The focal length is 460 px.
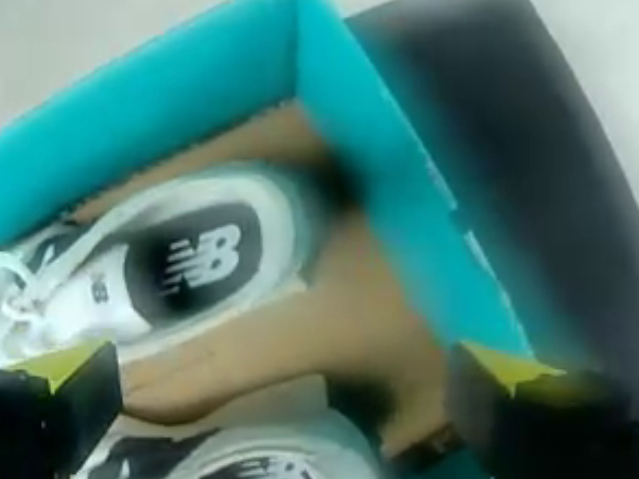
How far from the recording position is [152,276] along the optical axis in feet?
0.756

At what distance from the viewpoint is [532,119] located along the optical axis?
1.114 feet

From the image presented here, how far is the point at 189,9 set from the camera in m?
1.097

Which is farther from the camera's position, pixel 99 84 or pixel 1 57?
pixel 1 57

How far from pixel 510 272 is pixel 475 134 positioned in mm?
109

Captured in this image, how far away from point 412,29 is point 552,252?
8.29 inches

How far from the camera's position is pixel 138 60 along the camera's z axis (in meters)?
0.168

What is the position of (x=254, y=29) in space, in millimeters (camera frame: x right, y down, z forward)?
(-29, -95, 194)

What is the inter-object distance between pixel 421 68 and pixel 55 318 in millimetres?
304

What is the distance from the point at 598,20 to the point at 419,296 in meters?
1.422

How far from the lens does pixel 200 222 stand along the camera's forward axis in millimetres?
236

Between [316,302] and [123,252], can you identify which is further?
[316,302]

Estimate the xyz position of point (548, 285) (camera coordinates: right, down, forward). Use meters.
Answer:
(0.183, 0.041, 0.339)

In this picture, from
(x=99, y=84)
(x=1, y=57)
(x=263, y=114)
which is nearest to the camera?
(x=99, y=84)

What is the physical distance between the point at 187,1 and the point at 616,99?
51.79 inches

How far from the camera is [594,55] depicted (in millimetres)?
1177

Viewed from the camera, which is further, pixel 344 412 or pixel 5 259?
pixel 344 412

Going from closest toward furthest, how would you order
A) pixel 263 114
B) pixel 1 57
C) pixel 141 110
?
pixel 141 110
pixel 263 114
pixel 1 57

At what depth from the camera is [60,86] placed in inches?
42.01

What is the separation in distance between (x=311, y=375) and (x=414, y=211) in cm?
15.4

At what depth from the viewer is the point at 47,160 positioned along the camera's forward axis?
8.01 inches

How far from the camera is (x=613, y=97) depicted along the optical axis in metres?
1.178

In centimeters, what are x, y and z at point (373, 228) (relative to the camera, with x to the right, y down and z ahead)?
(3.7, -0.7, 31.9)
